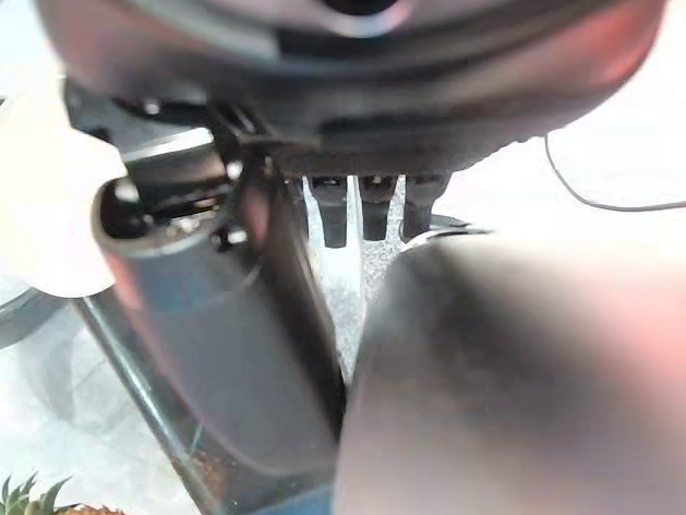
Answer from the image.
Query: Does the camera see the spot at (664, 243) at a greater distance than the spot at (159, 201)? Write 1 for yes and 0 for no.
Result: 1
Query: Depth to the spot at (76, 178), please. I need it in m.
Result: I'd say 0.082 m.
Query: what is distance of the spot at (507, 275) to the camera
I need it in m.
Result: Its depth is about 0.101 m.
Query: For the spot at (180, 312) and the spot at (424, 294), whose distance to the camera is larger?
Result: The spot at (424, 294) is the farther one.
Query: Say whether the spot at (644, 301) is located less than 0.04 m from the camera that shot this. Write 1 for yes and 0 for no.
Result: 0
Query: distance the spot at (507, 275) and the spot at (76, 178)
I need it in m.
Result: approx 0.122 m
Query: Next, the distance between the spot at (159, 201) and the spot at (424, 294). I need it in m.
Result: I get 0.078 m.
